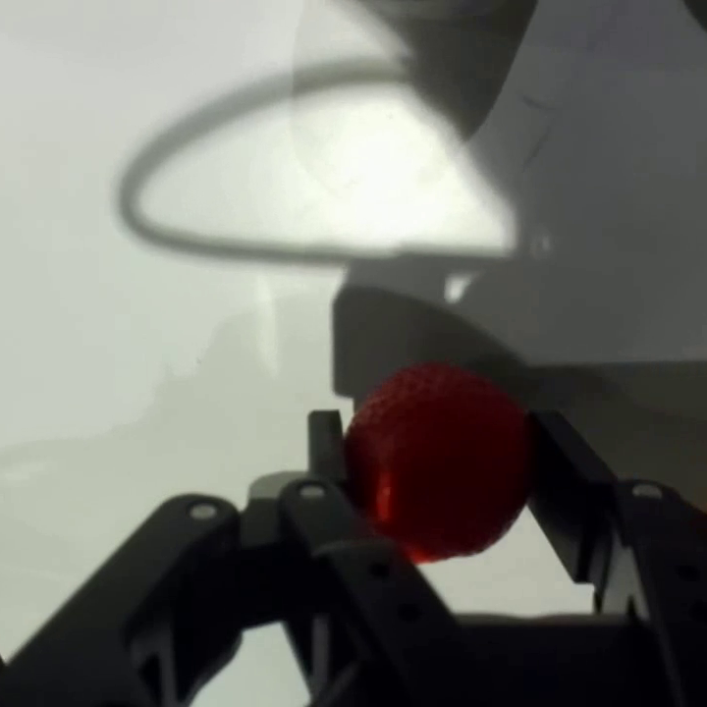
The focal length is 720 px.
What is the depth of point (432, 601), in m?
0.091
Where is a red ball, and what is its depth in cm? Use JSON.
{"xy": [436, 433], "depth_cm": 14.4}
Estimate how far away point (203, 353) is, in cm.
20.5
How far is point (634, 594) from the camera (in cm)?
9.7
